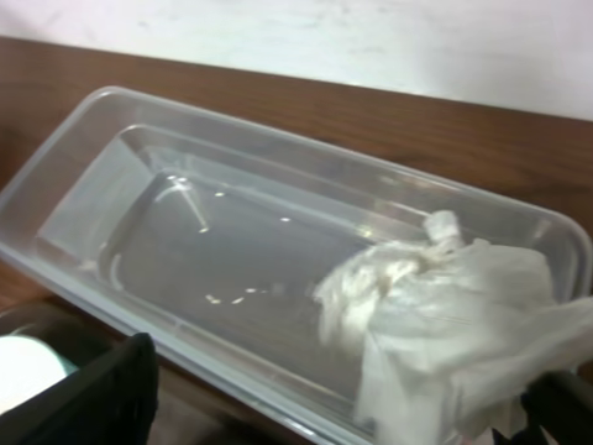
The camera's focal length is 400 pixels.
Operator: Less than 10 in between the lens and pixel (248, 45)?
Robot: No.
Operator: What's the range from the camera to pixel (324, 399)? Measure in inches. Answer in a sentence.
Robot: Pixel (324, 399) has a depth from the camera of 10.3 in.
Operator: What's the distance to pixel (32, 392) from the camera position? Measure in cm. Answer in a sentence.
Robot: Pixel (32, 392) is at a depth of 28.9 cm.
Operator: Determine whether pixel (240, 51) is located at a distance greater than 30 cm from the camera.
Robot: Yes.
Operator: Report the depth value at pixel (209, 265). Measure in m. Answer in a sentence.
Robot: The estimated depth of pixel (209, 265) from the camera is 0.322 m.
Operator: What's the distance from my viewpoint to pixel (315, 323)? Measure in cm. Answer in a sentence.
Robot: The camera is separated from pixel (315, 323) by 28.5 cm.
